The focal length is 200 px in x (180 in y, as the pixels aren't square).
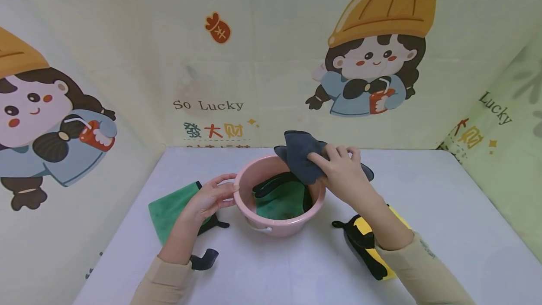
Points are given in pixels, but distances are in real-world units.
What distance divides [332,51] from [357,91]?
13.8 cm

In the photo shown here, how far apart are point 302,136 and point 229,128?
35.7cm

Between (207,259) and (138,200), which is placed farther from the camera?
(138,200)

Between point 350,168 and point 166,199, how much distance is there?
0.489 metres

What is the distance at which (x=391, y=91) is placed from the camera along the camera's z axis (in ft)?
1.780

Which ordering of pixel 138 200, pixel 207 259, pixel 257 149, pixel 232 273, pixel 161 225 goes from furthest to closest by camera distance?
pixel 257 149 → pixel 138 200 → pixel 161 225 → pixel 232 273 → pixel 207 259

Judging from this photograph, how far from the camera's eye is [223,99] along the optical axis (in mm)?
572

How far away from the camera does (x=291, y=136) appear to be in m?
0.365

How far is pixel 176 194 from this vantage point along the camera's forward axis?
1.850ft

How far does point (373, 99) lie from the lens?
0.555 metres

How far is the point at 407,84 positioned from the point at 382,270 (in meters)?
0.501

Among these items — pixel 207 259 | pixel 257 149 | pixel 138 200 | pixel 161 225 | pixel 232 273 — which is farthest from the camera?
pixel 257 149

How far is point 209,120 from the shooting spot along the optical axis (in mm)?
638

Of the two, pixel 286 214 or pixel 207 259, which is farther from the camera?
pixel 286 214

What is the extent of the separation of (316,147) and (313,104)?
9.90 inches

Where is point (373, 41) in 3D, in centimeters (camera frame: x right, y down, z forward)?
(22.8, -27.3, 44.5)

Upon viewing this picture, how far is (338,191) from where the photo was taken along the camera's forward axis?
0.324 meters

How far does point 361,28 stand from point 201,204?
1.712 ft

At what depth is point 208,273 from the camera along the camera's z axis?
1.451 feet

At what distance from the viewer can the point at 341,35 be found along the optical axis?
0.439 metres

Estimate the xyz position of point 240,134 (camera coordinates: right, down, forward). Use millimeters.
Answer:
(-105, -68, 683)

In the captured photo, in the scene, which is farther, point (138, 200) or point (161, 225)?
point (138, 200)

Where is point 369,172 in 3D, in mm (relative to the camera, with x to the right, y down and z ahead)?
(190, 43, 388)
